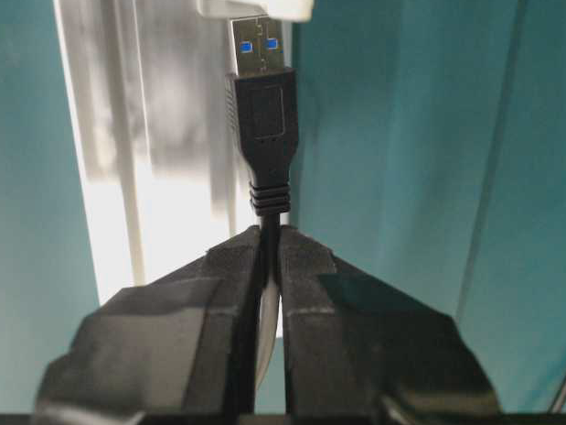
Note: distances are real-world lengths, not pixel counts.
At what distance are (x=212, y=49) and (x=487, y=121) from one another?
0.353 ft

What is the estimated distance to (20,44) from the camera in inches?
6.72

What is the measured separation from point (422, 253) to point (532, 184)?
5.1 cm

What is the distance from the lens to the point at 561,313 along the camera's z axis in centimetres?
26.9

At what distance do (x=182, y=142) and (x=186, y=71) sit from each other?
0.069 ft

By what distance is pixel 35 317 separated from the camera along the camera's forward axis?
207 millimetres

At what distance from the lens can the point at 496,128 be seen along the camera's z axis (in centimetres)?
22.1

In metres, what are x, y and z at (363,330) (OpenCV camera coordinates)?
(0.011, 0.016, 0.081)

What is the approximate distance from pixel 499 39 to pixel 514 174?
53 mm

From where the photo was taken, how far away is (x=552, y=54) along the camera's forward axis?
214mm

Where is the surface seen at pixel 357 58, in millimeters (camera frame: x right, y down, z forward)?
(24, -51, 197)

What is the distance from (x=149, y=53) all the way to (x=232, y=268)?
8.1cm

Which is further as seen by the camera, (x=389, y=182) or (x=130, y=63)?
(x=389, y=182)

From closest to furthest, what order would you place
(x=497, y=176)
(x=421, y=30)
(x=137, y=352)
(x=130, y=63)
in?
(x=137, y=352), (x=130, y=63), (x=421, y=30), (x=497, y=176)

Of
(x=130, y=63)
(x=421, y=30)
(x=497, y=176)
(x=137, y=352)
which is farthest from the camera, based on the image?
(x=497, y=176)

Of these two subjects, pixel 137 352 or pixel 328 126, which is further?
pixel 328 126

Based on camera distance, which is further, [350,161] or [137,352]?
[350,161]

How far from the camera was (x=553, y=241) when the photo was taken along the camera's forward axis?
25.0cm

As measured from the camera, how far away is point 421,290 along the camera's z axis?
0.244 meters

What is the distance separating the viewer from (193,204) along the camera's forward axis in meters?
0.188

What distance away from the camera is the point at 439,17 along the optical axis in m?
0.198

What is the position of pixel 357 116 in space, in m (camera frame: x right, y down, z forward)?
(0.026, -0.033, 0.206)

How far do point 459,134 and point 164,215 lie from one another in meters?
0.111
